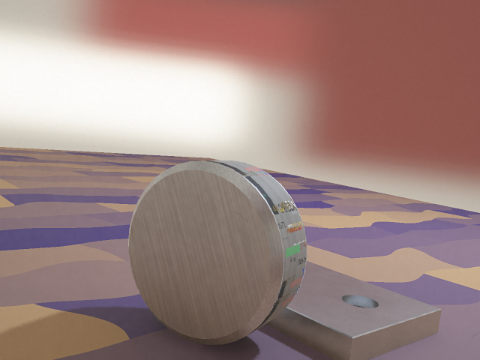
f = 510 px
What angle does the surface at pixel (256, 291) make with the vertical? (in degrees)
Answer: 0
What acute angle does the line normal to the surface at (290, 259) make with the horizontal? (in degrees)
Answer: 9
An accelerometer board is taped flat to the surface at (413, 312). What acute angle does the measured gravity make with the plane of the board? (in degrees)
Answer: 90
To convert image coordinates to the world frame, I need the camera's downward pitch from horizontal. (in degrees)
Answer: 6
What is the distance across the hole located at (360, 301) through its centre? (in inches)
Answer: 0.8
